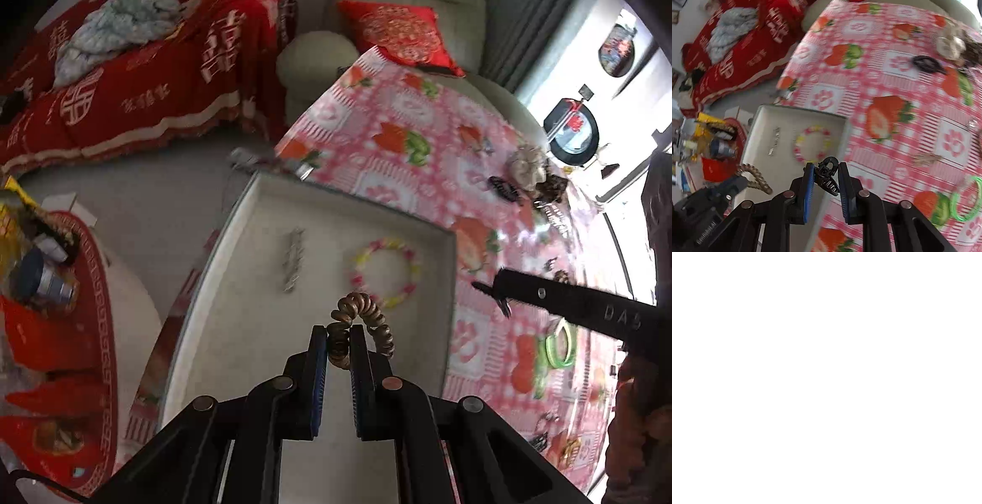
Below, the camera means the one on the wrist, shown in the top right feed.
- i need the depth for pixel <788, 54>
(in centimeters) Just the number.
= 89.7
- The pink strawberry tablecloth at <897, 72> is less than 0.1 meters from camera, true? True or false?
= false
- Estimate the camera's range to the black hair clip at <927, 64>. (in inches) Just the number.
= 7.9
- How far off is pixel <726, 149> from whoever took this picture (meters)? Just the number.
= 0.563
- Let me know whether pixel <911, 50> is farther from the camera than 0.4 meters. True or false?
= false
